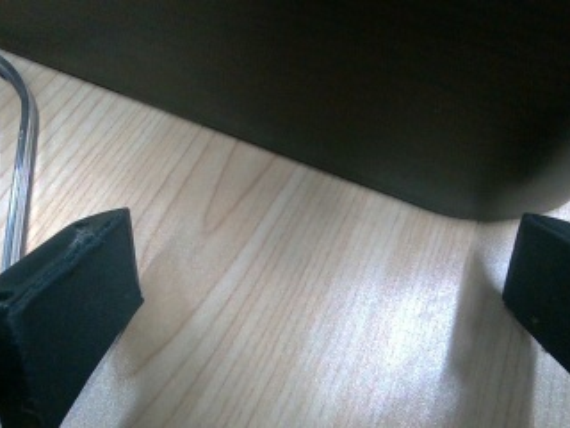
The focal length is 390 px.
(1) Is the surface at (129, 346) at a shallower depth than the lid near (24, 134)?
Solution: yes
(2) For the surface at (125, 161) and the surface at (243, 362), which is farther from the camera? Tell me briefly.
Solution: The surface at (125, 161), by depth.
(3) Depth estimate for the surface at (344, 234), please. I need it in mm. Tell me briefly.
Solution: 102 millimeters from the camera.
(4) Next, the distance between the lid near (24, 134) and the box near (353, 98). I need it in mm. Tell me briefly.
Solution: About 98 millimeters.
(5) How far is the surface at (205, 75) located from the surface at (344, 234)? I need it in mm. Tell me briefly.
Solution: Straight line: 53 millimeters.
